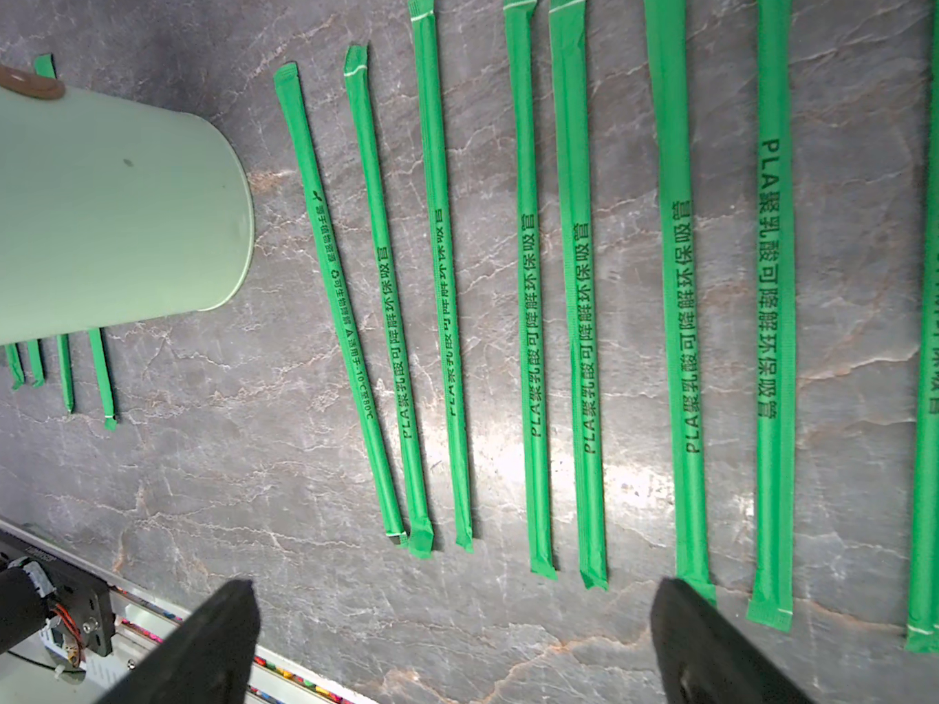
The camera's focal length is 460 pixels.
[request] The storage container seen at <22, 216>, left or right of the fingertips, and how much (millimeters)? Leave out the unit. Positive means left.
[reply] 153
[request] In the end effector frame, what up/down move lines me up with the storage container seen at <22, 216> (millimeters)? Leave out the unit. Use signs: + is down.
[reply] -53
